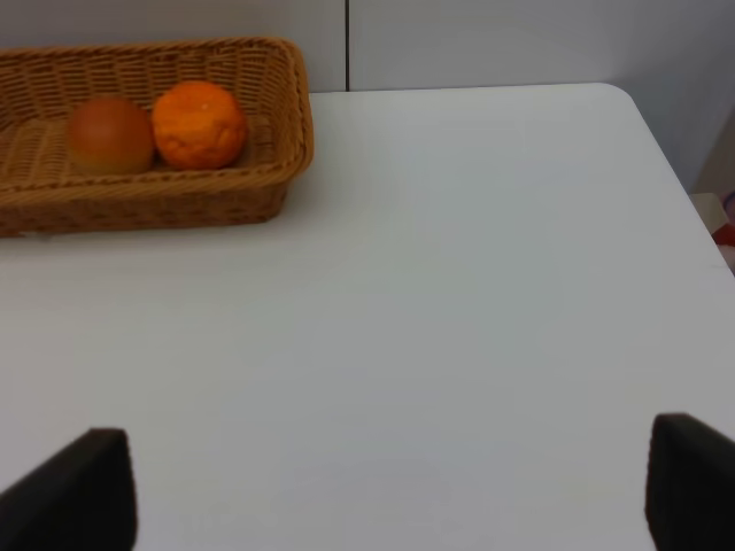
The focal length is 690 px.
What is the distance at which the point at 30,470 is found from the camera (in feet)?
1.31

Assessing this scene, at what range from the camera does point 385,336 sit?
45.9cm

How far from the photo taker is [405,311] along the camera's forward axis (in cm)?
47.4

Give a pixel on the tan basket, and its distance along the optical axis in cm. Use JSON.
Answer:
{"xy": [151, 195], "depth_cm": 47.0}

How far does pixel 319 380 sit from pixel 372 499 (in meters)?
0.09

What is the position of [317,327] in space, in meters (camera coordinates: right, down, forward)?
(-0.033, 0.032, 0.465)

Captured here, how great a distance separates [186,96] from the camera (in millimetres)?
527

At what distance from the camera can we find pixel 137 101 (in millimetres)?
604

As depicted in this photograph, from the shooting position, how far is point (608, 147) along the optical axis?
592 mm

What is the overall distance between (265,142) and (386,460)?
306 mm

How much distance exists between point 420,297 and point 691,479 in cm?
37.8

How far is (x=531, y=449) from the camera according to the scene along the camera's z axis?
0.40m

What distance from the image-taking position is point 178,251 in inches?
20.21

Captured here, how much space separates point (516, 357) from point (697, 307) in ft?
0.44

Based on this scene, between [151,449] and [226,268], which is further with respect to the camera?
[226,268]

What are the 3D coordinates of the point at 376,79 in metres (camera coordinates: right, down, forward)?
(0.008, -0.187, 0.645)

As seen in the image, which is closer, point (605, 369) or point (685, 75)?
point (605, 369)
